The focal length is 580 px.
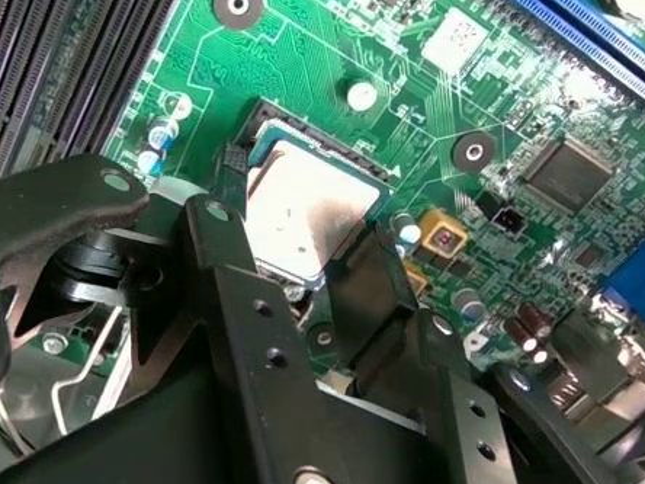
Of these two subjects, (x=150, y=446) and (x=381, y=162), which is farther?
(x=381, y=162)

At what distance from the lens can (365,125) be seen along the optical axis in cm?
15.7

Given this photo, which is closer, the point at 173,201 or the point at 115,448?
the point at 115,448

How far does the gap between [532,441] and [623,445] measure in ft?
0.192

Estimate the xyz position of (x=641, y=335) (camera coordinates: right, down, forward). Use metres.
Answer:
(0.101, 0.030, 0.191)

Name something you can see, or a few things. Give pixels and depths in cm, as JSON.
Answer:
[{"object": "green motherboard", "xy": [384, 38], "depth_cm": 14.6}, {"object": "cpu", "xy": [304, 205], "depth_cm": 15.0}]

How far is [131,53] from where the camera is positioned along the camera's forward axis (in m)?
0.134

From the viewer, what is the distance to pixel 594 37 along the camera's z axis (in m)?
0.143

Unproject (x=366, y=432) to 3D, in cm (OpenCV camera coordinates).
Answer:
(0.7, 2.8, 8.6)

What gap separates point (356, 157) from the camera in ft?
0.522

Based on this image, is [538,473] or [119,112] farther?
[119,112]

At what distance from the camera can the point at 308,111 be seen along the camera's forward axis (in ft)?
0.500

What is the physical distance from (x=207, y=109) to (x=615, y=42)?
0.328 feet

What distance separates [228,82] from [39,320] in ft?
0.261

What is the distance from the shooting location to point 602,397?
0.173m

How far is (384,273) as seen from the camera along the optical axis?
0.140 m

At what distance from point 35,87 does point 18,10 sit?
18 mm

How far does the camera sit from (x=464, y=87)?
6.11 inches
